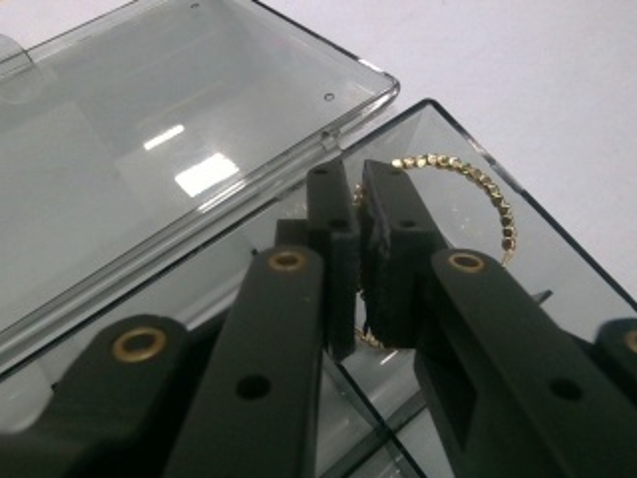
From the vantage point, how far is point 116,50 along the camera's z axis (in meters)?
0.173

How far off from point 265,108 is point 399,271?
105mm

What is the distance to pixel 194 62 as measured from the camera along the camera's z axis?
0.172m

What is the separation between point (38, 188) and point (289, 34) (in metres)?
0.112

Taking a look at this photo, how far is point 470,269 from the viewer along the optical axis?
0.075 m

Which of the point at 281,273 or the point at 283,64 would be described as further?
the point at 283,64

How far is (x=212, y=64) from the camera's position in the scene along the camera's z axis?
17.2 centimetres

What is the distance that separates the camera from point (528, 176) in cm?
16.1

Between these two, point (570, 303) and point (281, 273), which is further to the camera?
point (570, 303)

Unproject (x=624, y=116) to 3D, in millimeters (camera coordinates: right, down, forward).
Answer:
(124, -50, 173)

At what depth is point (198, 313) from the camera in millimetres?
136

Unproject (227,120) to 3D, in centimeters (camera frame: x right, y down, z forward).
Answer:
(-3.4, -4.4, 16.2)

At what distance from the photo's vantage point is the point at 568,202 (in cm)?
15.7

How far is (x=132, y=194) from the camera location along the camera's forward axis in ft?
0.488

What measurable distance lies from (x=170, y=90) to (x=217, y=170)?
0.135 feet

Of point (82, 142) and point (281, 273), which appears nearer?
point (281, 273)

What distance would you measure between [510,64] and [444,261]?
141 mm
